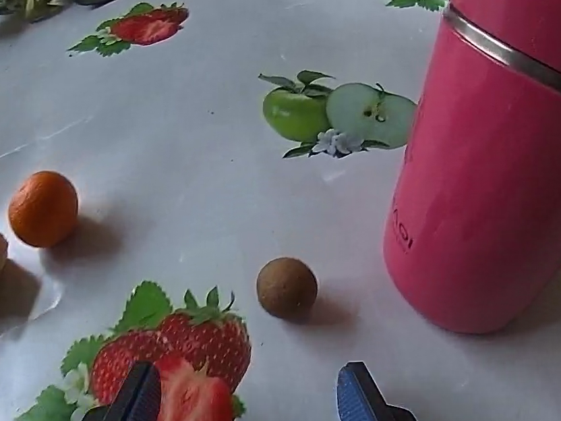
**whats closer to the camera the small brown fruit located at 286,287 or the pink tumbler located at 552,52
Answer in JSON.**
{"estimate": "pink tumbler"}

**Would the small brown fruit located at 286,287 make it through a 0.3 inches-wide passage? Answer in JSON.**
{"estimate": false}

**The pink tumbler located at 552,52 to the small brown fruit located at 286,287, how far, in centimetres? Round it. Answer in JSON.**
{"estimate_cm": 11}

